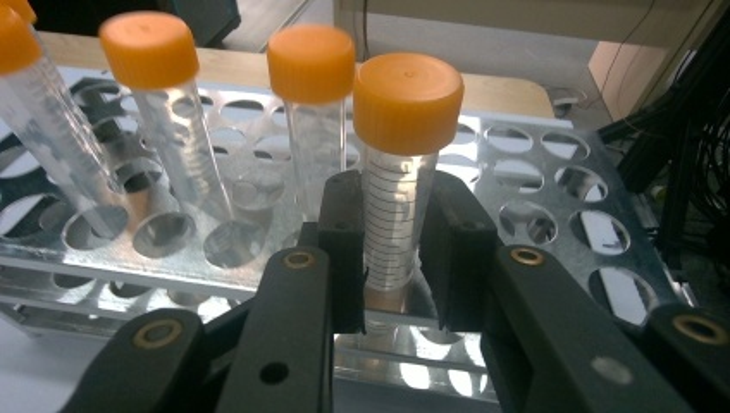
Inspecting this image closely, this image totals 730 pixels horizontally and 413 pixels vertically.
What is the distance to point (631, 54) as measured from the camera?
144.8 cm

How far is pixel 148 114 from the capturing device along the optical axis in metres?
0.103

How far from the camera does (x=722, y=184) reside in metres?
1.072

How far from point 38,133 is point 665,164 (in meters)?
1.482

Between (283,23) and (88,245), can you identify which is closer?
(88,245)

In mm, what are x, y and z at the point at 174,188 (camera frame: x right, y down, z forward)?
(-64, -6, 125)

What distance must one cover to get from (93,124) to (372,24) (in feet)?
6.311

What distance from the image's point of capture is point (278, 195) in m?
0.130

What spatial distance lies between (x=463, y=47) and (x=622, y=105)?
814 mm

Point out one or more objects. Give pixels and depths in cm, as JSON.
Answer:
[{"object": "metal rack", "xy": [553, 172], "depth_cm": 14.4}]

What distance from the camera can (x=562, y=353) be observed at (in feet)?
0.159

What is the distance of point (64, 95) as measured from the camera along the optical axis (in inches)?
4.67

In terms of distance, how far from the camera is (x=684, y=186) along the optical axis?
3.454ft

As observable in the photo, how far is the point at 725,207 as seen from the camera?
1.076 meters

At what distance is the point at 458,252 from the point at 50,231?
12.6cm

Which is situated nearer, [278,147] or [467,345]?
[467,345]

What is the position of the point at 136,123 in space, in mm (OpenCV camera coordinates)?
(-96, -35, 157)

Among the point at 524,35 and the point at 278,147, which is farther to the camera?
the point at 524,35
